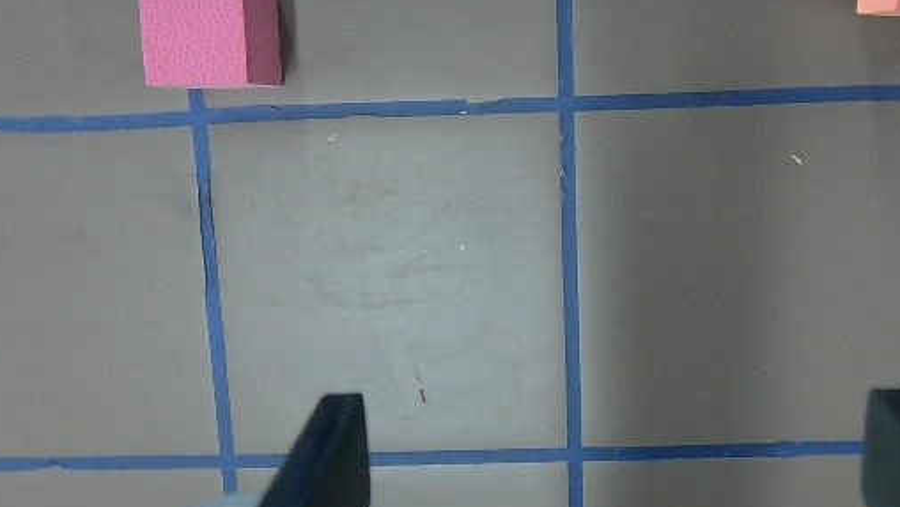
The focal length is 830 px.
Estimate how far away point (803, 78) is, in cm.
52.5
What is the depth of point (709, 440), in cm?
56.1
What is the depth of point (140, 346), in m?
0.560
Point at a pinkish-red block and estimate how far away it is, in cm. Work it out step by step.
Pixel: (211, 31)
Endpoints: (141, 35), (278, 32)
Size in the image = √((278 - 141)² + (35 - 32)²) = 137 px
Actual size ≈ 7.7 cm
Distance from the camera = focal length · actual size / size in the image = 830 · 7.7 / 137 = 46.6 cm
